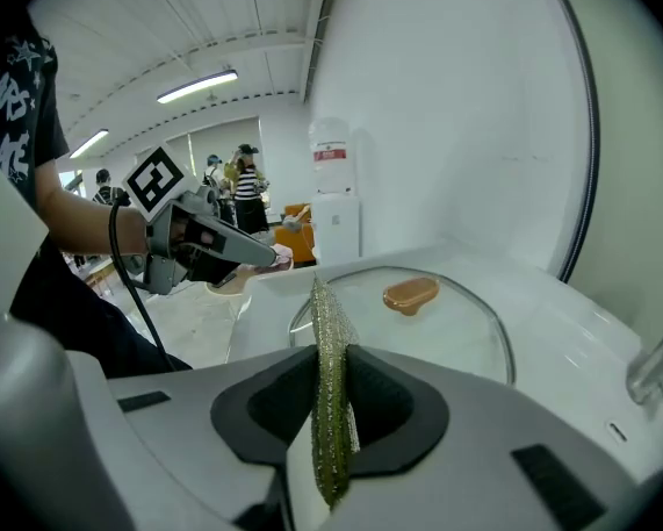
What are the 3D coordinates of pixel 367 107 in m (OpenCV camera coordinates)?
(0.193, -0.854, 0.738)

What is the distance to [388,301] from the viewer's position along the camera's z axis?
0.186 metres

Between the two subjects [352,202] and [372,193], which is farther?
[352,202]

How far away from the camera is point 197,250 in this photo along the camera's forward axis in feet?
0.636

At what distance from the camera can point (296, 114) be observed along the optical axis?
2900 mm

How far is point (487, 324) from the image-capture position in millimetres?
202

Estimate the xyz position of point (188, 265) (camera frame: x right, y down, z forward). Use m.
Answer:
(-0.189, 0.001, 0.195)

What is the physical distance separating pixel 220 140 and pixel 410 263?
180.48 inches

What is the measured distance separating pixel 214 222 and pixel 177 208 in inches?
1.68

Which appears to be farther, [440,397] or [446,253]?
[446,253]

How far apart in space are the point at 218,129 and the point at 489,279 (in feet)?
15.827

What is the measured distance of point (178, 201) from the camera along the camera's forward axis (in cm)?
14.2

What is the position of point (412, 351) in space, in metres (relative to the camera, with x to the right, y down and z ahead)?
(0.100, 0.107, 0.194)

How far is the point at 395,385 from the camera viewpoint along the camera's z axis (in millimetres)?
61

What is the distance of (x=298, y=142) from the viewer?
123.29 inches

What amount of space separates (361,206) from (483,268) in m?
0.889

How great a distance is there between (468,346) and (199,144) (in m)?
4.993

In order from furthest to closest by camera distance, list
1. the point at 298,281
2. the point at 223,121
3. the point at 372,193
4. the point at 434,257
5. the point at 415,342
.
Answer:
the point at 223,121
the point at 372,193
the point at 434,257
the point at 298,281
the point at 415,342

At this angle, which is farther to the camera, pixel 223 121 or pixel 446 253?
pixel 223 121

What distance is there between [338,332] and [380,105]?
96.8cm

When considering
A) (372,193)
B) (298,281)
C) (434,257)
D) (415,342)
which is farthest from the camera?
(372,193)

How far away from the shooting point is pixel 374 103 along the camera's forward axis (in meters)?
0.664

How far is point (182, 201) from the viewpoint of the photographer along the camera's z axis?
0.148 meters
